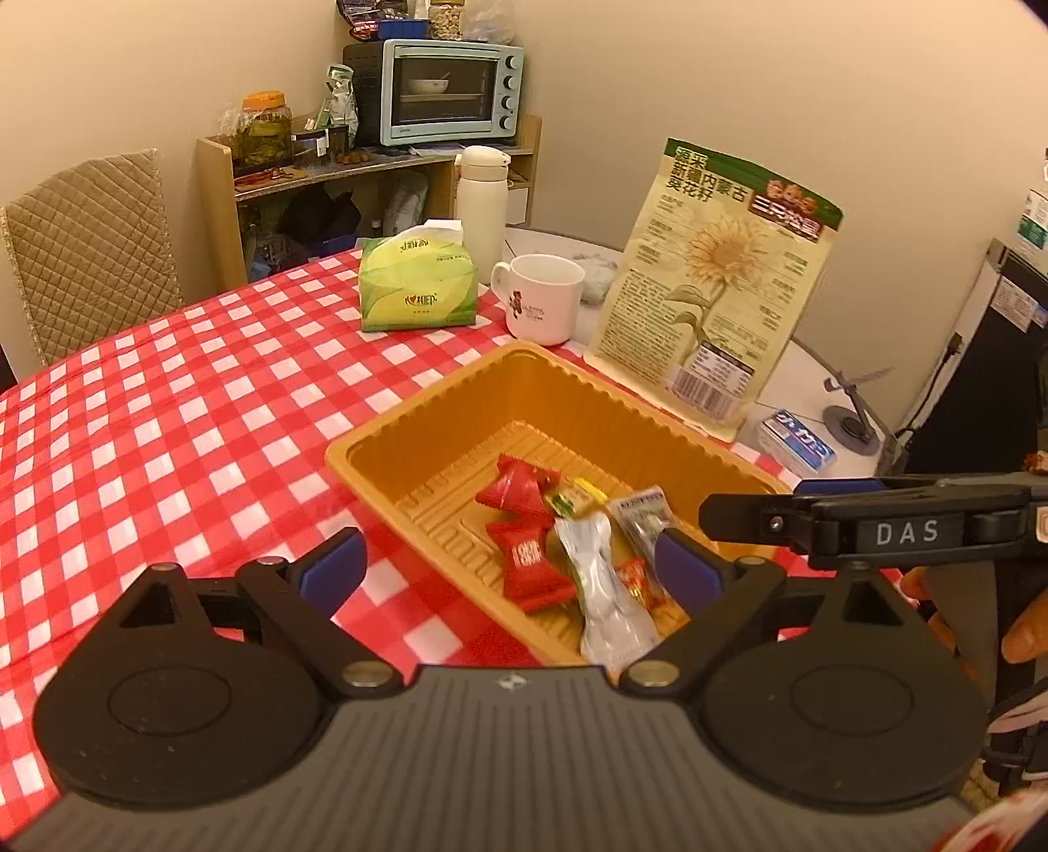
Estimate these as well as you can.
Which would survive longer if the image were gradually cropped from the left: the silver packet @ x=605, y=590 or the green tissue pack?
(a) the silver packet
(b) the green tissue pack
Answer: a
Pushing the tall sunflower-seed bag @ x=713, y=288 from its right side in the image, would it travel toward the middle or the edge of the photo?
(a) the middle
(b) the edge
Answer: a
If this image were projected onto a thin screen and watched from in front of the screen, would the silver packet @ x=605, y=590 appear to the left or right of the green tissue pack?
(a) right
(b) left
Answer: a
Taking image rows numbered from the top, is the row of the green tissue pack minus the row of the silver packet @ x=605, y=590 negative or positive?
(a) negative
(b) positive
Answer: a
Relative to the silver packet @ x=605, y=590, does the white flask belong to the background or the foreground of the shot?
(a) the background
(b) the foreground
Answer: a
